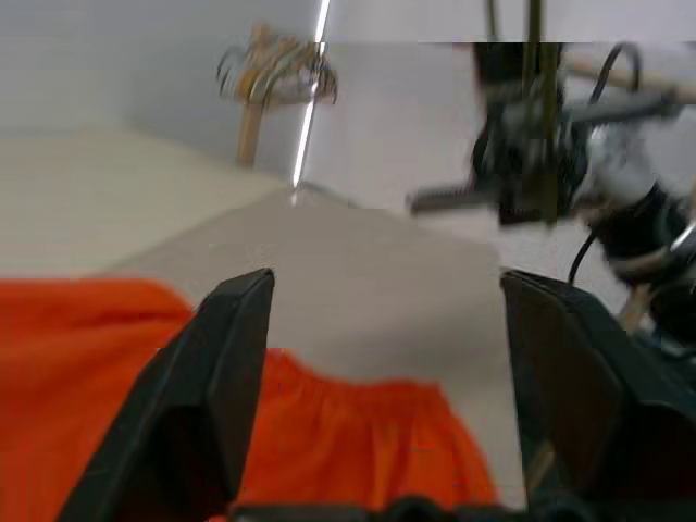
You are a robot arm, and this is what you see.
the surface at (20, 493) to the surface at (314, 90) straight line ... 84.6 centimeters.
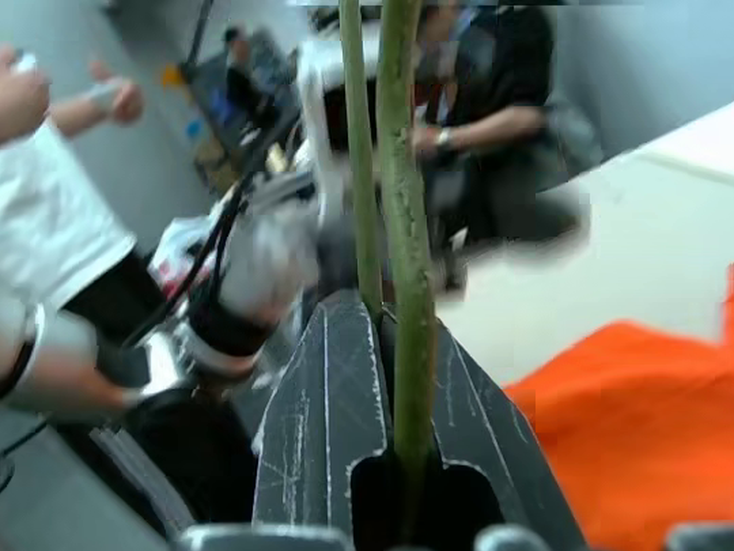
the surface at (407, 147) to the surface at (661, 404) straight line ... 29.0 centimeters.
